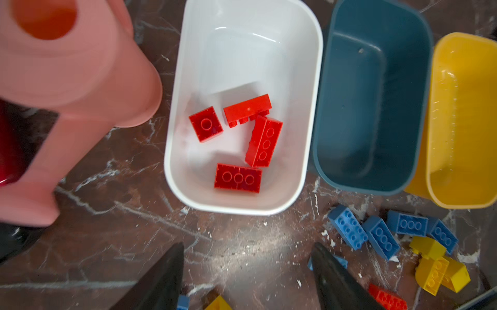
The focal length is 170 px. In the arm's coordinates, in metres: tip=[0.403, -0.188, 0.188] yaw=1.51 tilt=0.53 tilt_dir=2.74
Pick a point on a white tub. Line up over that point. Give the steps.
White tub: at (242, 48)
Going straight down, the gripper lands at: (227, 205)
Error right in the picture ≈ 0.026 m
Error up in the picture ≈ 0.203 m
Picture right, in the arm's axes = (cos(yaw), sin(yaw)) = (cos(1.51), sin(1.51)) = (0.061, 0.998)
Picture up, in the arm's axes = (-sin(yaw), cos(yaw)) = (-0.998, 0.061)
Move = error right * picture right + error up * picture up = 0.026 * (0.061, 0.998) + 0.203 * (-0.998, 0.061) = (-0.201, 0.038) m
Goal = tip + move = (0.403, -0.188) + (-0.201, 0.038) = (0.202, -0.150) m
Distance to move = sqrt((-0.201)^2 + 0.038^2) = 0.205 m
Lined up to begin with (within 0.02 m)? 0.205 >= 0.02, so no
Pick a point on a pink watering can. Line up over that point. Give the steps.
Pink watering can: at (67, 80)
Going straight down, the gripper lands at: (227, 205)
Error right in the picture ≈ -0.116 m
Error up in the picture ≈ 0.101 m
Picture right, in the arm's axes = (cos(yaw), sin(yaw)) = (cos(1.51), sin(1.51)) = (0.061, 0.998)
Picture up, in the arm's axes = (-sin(yaw), cos(yaw)) = (-0.998, 0.061)
Move = error right * picture right + error up * picture up = -0.116 * (0.061, 0.998) + 0.101 * (-0.998, 0.061) = (-0.108, -0.110) m
Goal = tip + move = (0.403, -0.188) + (-0.108, -0.110) = (0.295, -0.298) m
Distance to move = sqrt((-0.108)^2 + (-0.110)^2) = 0.154 m
Lined up to begin with (within 0.02 m)? 0.154 >= 0.02, so no
